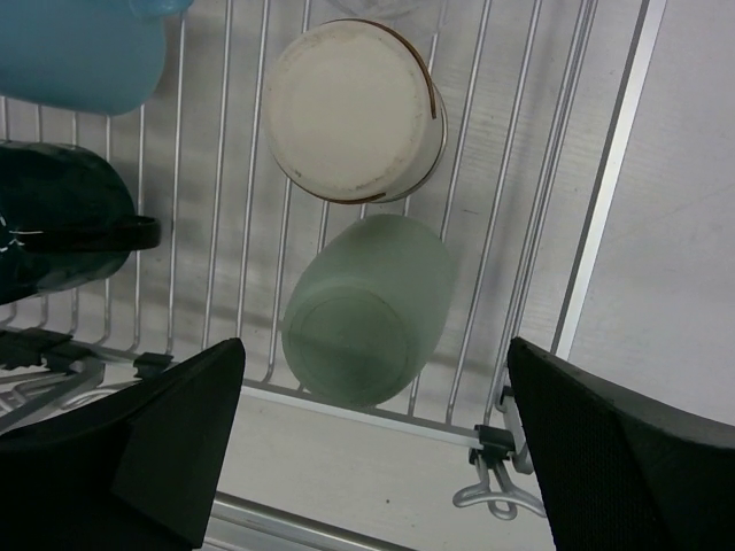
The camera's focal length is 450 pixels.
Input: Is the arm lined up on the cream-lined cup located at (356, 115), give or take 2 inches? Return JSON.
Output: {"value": true}
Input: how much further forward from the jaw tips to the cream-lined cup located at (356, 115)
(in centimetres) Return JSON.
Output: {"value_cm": 7.3}
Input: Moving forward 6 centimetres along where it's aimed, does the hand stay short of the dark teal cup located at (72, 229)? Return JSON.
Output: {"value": true}
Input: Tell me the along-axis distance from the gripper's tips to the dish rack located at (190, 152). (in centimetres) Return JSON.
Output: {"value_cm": 18.9}
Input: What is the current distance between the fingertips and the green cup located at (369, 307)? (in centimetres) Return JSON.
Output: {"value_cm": 1.6}
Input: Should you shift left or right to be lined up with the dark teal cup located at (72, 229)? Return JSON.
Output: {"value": "left"}
